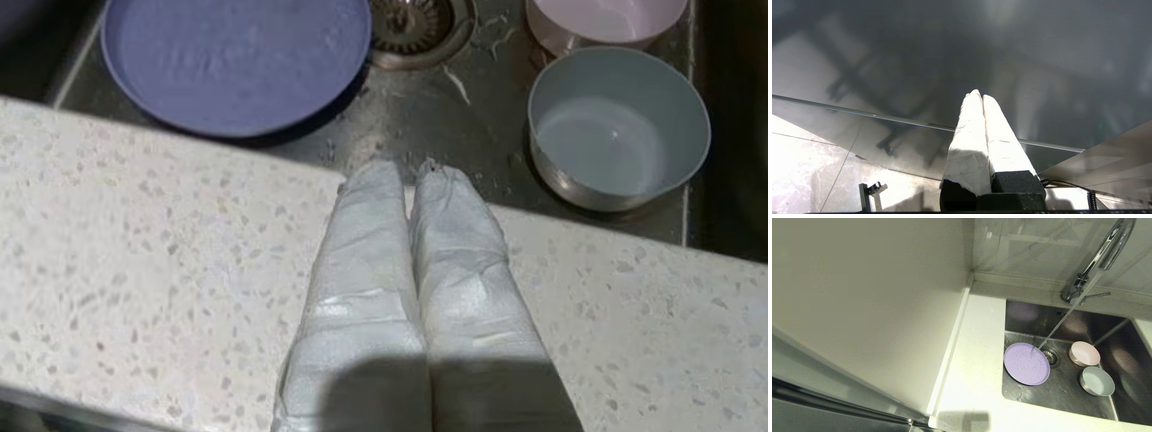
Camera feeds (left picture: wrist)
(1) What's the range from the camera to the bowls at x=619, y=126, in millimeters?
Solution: 516
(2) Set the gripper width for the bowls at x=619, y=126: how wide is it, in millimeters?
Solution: 122
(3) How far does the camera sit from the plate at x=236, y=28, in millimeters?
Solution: 544
